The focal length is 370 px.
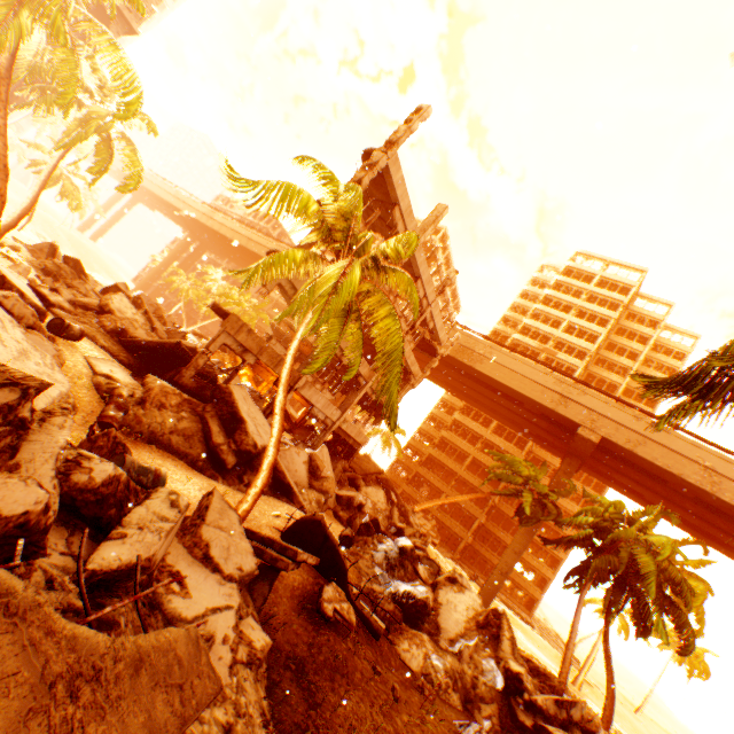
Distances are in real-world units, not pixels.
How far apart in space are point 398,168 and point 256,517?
14231 millimetres

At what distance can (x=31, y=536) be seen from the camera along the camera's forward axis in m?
2.90

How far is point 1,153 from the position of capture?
1222 cm

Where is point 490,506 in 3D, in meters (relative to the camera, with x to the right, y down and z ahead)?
(15.62, 17.66, 46.50)

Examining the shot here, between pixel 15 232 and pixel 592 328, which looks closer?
pixel 15 232

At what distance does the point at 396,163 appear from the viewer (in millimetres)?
15141

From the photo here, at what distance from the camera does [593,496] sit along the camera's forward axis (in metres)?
25.0

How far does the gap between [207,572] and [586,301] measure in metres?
63.2

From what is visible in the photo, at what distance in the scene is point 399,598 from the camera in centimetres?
1183

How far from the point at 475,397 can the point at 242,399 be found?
110ft

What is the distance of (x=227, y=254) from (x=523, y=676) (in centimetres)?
7610

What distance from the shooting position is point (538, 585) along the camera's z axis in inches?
2037

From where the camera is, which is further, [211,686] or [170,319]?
[170,319]

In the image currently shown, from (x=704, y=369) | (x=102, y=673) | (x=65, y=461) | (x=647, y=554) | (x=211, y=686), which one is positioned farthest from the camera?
(x=647, y=554)

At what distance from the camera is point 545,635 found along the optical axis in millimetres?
40250

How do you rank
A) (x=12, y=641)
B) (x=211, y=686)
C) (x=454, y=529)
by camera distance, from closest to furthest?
(x=12, y=641), (x=211, y=686), (x=454, y=529)

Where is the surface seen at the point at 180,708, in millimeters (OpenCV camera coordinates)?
(-1497, 2740, 2947)

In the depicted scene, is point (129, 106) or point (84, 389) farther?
point (129, 106)

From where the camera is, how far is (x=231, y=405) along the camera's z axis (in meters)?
12.5

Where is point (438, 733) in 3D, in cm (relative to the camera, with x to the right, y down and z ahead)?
(149, 764, 765)

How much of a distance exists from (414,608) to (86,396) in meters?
11.4

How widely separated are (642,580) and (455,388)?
2694 cm

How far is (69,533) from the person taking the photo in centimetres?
389
